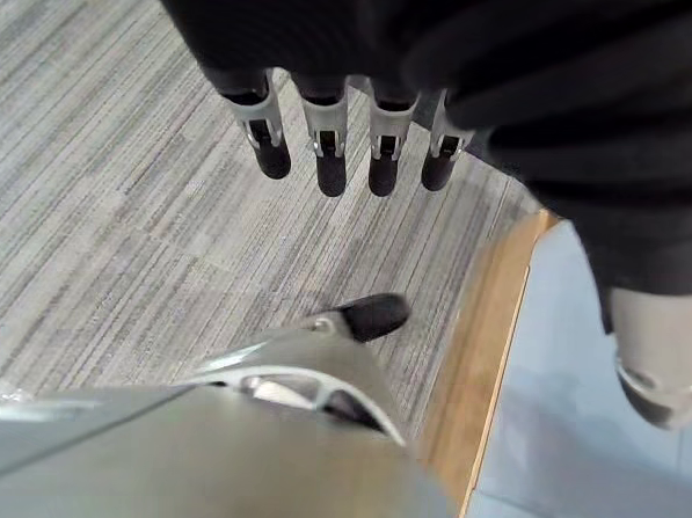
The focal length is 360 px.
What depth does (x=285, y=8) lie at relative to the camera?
6.5 cm

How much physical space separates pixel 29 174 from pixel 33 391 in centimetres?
33.1

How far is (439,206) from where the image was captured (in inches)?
29.21

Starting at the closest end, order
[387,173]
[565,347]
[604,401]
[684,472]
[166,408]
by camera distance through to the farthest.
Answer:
[166,408] < [387,173] < [684,472] < [604,401] < [565,347]

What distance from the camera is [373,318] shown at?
61.8 centimetres

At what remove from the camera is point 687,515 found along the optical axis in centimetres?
20.9

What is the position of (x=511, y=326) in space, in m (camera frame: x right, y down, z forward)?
(0.240, 0.098, 0.512)

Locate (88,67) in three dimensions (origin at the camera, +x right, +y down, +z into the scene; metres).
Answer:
(-0.449, -0.333, 0.668)

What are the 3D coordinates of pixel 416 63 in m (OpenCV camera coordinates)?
(0.012, -0.032, 0.061)

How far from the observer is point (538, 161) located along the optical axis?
0.201 feet

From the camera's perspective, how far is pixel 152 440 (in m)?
0.098

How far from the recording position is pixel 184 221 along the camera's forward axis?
626 mm

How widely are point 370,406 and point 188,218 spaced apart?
1.827ft

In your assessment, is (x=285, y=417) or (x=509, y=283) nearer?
(x=285, y=417)

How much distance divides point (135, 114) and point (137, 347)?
0.402 m

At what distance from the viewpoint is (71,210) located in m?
0.590

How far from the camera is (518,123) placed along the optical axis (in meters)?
0.060

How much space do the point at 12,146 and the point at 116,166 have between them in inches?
5.95

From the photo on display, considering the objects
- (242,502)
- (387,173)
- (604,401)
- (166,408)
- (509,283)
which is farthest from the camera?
(509,283)

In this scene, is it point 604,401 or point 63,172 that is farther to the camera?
point 63,172

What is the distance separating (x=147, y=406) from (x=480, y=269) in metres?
0.654

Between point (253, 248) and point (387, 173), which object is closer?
point (387, 173)
